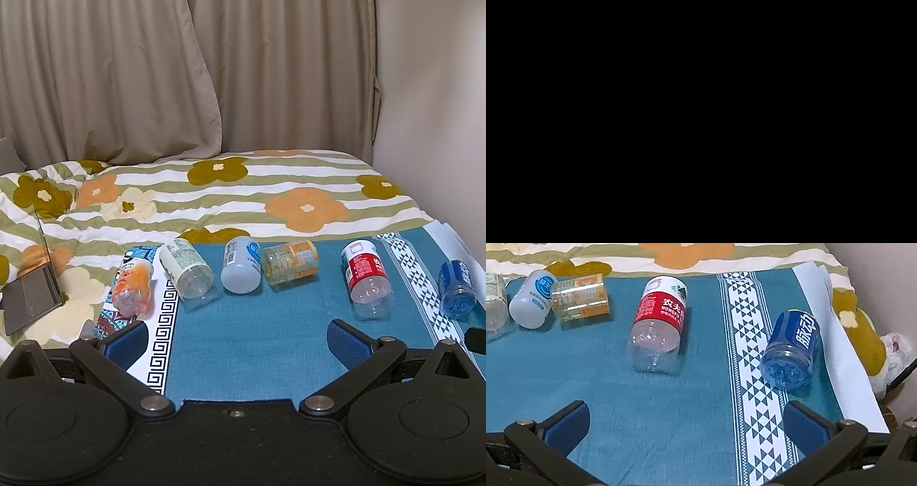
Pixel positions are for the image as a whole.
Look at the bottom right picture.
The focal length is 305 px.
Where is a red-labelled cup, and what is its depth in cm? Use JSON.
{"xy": [660, 324], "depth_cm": 35.6}
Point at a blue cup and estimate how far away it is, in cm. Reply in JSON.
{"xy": [792, 342], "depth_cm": 33.1}
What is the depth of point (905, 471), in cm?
5.2
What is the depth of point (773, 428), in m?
0.32
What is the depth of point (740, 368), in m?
0.38
